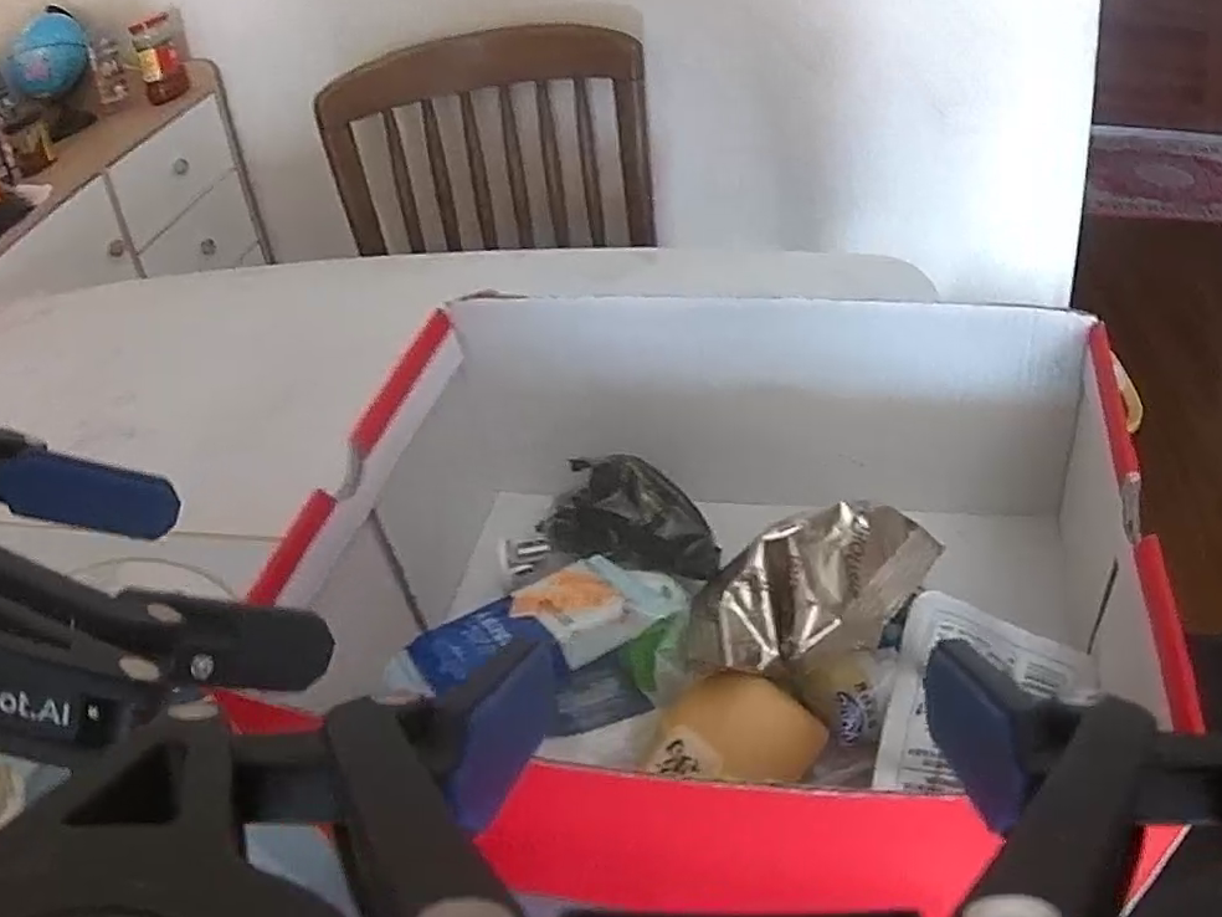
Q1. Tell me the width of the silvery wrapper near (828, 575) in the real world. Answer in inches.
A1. ~1.8in.

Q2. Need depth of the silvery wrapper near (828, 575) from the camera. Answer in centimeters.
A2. ~28.3cm.

